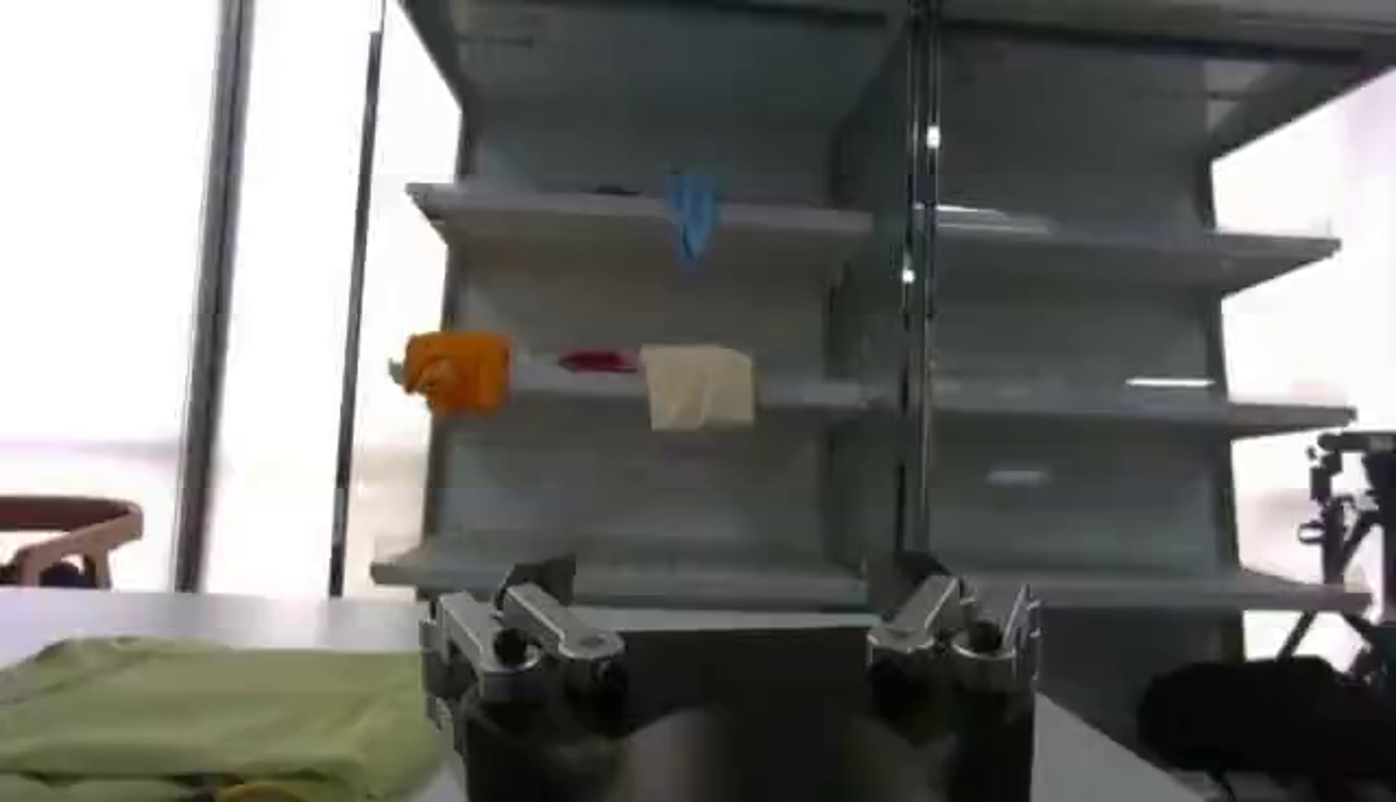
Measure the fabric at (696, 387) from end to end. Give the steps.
Actual size ≈ 19.1 cm
Endpoints: (649, 389), (754, 385)
Apparent size = √((754 − 649)² + (389 − 385)²) = 105 px
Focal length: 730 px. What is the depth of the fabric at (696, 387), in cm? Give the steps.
Depth = focal length × actual size ÷ apparent size = 730 × 19.1 ÷ 105 = 132.8 cm
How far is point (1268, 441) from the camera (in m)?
1.754
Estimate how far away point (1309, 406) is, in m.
1.411
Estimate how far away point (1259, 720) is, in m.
1.324
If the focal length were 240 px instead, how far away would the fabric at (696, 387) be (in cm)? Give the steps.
Depth = focal length × actual size ÷ apparent size = 240 × 19.1 ÷ 105 = 43.7 cm
